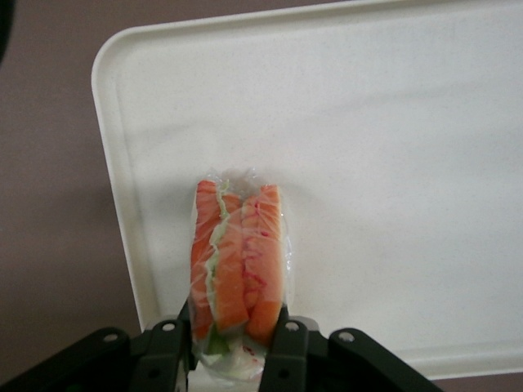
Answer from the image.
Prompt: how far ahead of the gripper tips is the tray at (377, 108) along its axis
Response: Something like 0.066 m.

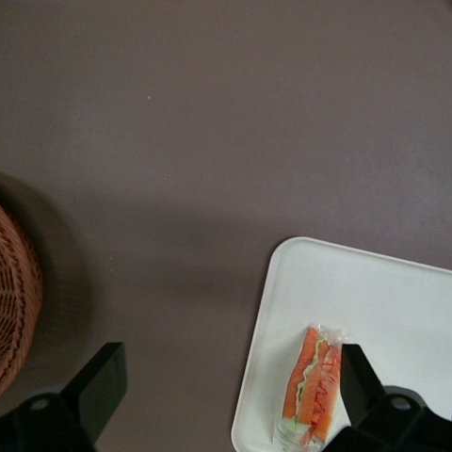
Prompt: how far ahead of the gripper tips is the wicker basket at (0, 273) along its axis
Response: Something like 0.240 m.

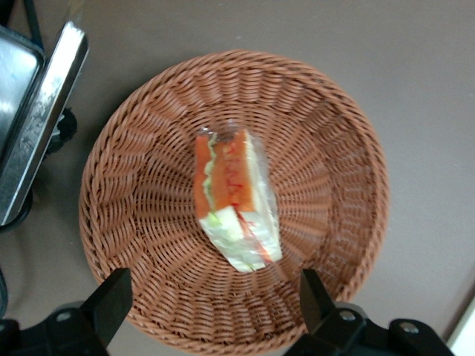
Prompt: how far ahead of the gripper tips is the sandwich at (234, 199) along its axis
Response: Something like 0.030 m.

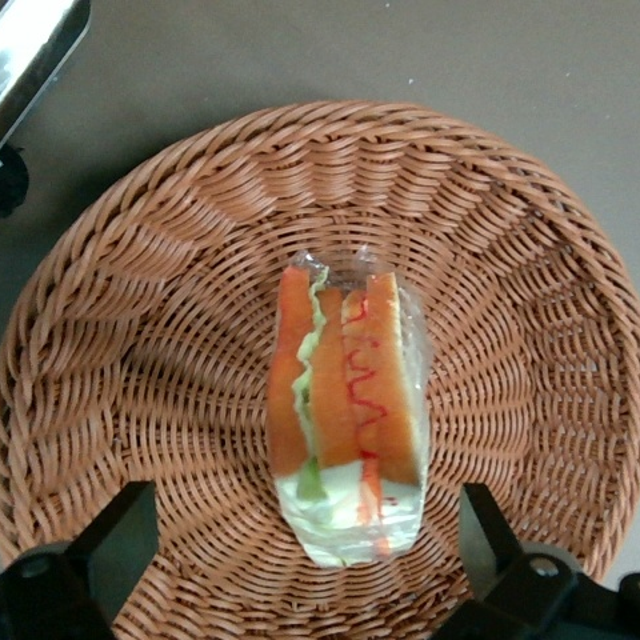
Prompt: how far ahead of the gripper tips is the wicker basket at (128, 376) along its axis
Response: Something like 0.079 m.

